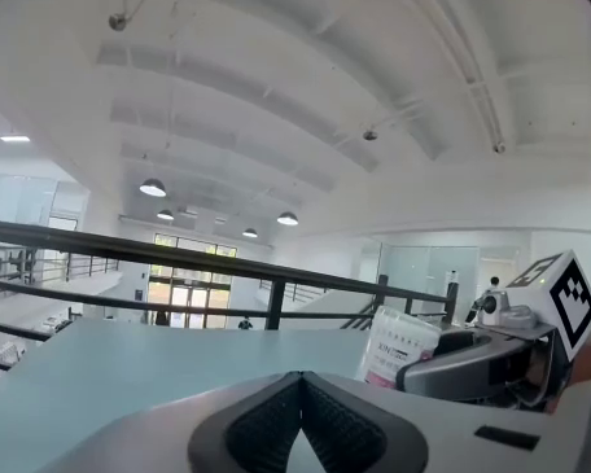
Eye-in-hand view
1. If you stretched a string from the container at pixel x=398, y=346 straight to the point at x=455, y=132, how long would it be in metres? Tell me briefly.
Looks like 4.19 m.
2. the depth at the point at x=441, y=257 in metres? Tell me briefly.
4.38 m from the camera.
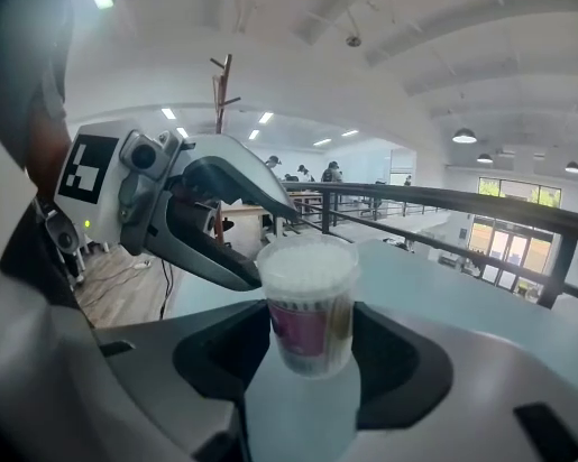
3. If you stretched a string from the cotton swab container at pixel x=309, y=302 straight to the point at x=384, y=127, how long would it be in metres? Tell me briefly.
Looks like 4.77 m.
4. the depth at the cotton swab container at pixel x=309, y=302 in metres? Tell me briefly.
0.07 m from the camera.
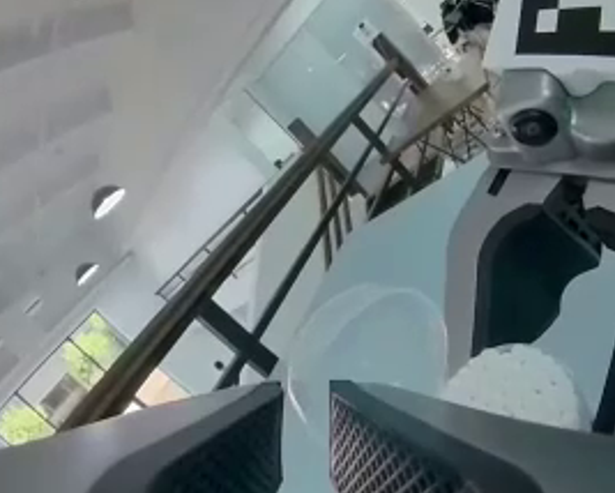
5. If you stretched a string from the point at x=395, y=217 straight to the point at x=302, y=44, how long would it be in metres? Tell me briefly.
Looks like 4.93 m.
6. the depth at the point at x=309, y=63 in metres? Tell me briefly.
4.97 m from the camera.
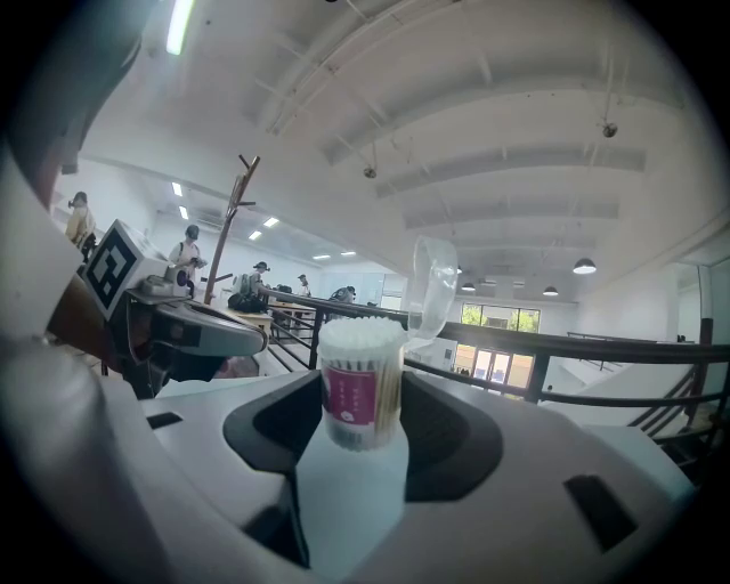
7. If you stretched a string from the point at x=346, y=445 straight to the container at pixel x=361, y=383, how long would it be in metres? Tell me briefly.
Looks like 0.05 m.
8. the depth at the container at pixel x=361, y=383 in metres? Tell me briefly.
0.08 m from the camera.
